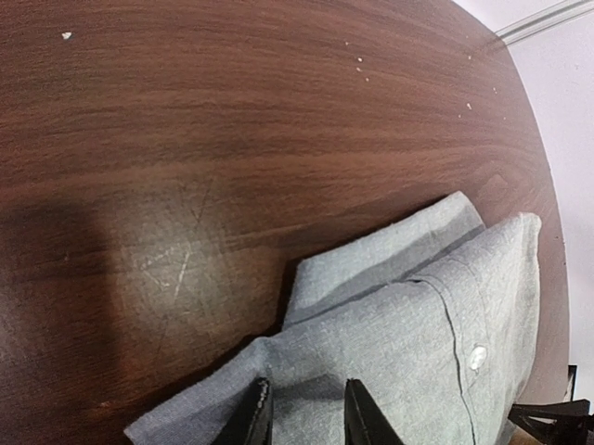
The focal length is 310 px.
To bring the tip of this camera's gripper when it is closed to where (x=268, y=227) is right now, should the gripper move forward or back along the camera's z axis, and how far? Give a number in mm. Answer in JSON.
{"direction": "forward", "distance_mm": 18}

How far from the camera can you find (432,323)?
113 millimetres

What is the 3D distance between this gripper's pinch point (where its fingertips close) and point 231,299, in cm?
4.0

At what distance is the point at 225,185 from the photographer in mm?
104

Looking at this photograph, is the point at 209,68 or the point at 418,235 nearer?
the point at 209,68

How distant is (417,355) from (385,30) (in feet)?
0.65

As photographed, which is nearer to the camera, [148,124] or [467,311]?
[148,124]

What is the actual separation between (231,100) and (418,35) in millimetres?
184

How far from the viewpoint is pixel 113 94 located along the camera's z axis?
0.276ft

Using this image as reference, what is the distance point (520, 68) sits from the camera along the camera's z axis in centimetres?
44.4

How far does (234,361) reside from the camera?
0.294 ft

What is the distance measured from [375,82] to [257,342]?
146 mm

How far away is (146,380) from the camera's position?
8.0cm

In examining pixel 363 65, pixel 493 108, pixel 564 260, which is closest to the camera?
pixel 363 65

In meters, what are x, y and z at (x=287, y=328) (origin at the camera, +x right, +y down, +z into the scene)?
(-0.006, 0.032, 0.100)

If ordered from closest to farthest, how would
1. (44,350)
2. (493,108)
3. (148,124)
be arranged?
(44,350) → (148,124) → (493,108)

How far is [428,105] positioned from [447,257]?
0.369 feet

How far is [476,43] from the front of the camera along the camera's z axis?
295 millimetres

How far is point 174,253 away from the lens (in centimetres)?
9.2

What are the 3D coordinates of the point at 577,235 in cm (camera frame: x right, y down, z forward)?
(49.8, 0.7, 41.9)

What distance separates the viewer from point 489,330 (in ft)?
0.44

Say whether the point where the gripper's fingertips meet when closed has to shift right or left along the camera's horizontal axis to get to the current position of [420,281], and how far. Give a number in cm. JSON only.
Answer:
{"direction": "right", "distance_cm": 4.6}

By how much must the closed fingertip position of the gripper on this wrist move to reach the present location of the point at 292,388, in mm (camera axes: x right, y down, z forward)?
(-5, -3, -3)

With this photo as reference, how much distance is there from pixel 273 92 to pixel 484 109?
9.35 inches

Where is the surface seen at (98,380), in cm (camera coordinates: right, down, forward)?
(-6.2, 4.4, 7.2)

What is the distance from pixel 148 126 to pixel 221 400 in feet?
0.29

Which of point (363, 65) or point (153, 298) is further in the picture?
point (363, 65)
